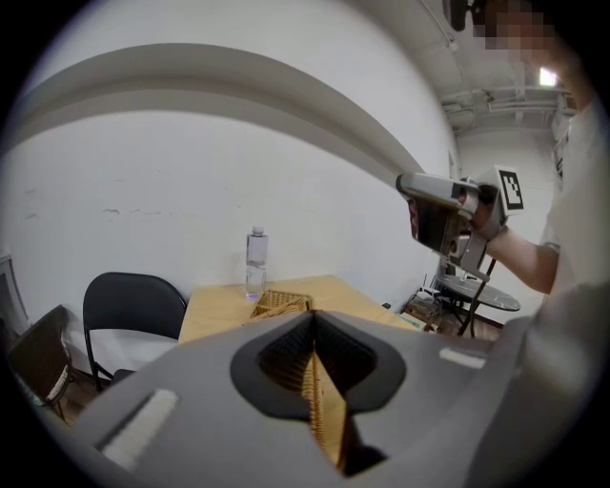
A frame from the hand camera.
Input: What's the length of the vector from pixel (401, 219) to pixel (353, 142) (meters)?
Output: About 0.68 m.
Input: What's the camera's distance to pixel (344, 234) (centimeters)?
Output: It's 69 cm away.
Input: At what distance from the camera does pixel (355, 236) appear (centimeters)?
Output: Around 73 cm.
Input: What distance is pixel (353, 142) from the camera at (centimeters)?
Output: About 62 cm.
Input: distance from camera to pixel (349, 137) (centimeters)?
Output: I'd say 60 cm.
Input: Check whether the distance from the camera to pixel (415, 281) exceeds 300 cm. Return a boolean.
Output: false
